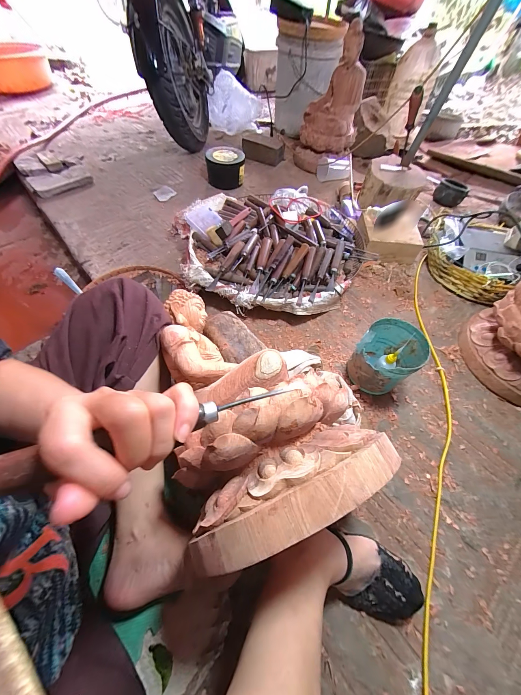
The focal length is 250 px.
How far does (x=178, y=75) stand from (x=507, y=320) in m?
1.38

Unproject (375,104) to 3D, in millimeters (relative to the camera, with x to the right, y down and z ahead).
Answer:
(534, -1132, 1150)

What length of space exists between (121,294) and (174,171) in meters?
0.97

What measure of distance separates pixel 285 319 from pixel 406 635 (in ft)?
1.81

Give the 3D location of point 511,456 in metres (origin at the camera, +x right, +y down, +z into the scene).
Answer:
(0.467, 0.202, 0.460)

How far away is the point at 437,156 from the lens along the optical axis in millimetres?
1209

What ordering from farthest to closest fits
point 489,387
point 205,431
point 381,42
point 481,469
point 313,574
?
point 381,42
point 489,387
point 481,469
point 313,574
point 205,431

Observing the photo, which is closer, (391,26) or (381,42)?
(381,42)

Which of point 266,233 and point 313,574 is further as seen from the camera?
point 266,233

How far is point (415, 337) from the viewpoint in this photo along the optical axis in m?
0.46

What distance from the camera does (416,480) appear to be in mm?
433

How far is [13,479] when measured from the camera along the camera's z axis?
0.12 meters

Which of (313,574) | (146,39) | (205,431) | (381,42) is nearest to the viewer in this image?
(205,431)

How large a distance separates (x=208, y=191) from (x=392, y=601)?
1.20 meters

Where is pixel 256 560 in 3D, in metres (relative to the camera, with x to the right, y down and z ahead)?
(-0.003, 0.162, 0.187)

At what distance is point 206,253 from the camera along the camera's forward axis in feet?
2.16

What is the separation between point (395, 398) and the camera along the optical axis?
1.676ft

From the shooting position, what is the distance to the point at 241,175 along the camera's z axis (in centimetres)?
95.0

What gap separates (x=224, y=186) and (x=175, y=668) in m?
1.24

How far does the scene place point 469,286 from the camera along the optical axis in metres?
0.65

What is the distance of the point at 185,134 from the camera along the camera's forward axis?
102.9 cm

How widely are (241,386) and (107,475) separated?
0.16m
